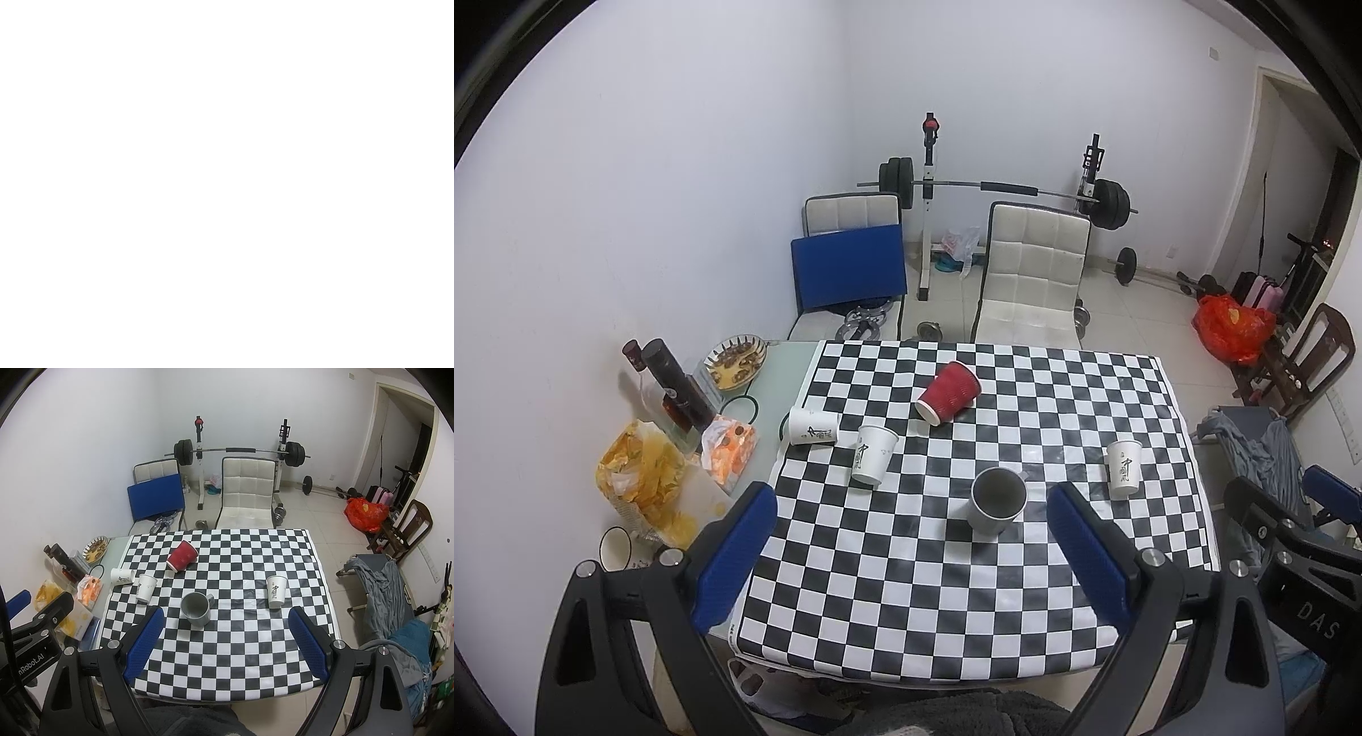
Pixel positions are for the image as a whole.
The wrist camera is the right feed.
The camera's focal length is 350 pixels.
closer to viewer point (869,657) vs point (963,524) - Point (869,657).
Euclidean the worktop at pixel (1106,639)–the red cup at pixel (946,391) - 53.9cm.
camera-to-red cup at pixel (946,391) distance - 64.3cm.
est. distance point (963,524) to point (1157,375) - 63.9cm.
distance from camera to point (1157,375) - 73.7cm.
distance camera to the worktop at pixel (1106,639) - 38.6cm.
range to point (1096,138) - 143.6cm.
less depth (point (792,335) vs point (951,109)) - Point (792,335).
